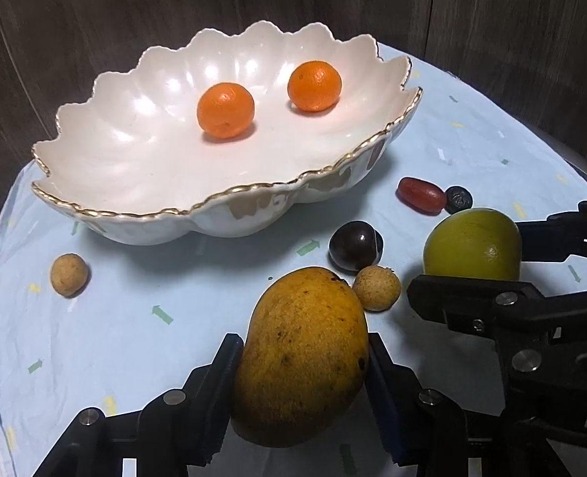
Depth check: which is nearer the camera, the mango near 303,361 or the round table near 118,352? the mango
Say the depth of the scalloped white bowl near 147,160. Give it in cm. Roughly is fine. 22cm
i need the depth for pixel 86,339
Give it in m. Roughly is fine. 0.14m
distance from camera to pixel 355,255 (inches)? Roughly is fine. 6in
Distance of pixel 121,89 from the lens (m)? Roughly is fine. 0.24m
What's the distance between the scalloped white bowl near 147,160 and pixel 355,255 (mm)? 186mm
